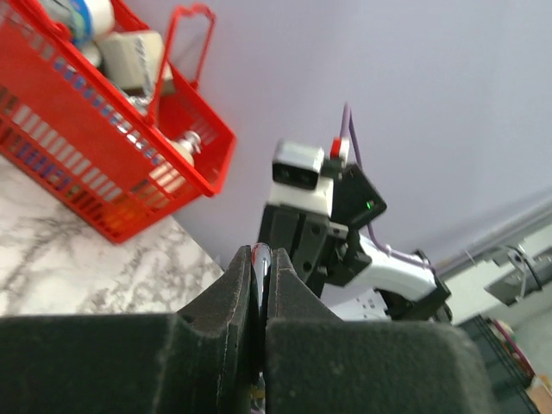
When the spot at <27, 228> and the spot at <354, 84> are compared by distance to the camera, the closer is the spot at <27, 228>.
In camera coordinates, the spot at <478, 179> has a depth of 78.3 centimeters.
The distance from the camera to the spot at <222, 58> comes out to 73.0 centimeters.
The distance from the camera to the spot at <62, 54> is 42.8 centimeters.
The vector from the spot at <222, 58> to the spot at <478, 179> has a length of 64.4 centimeters.
The distance from the camera to the spot at <416, 150> is 76.9 centimeters.
The actual distance between the spot at <416, 150> and the spot at <354, 84> is close to 20.6 centimeters.
The spot at <167, 202> lies at roughly 55.7 centimeters from the camera.
